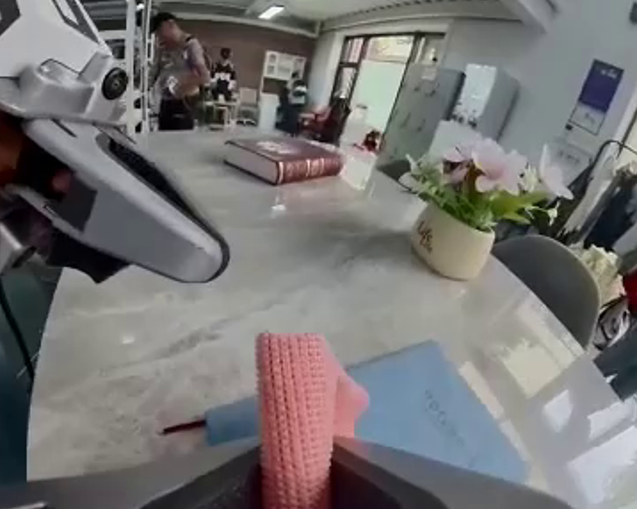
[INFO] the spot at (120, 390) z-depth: 13.7 cm
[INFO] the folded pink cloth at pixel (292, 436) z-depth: 6.4 cm
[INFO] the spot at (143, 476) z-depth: 4.8 cm
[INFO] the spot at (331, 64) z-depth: 465.5 cm
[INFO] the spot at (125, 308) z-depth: 19.4 cm
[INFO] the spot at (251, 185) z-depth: 47.7 cm
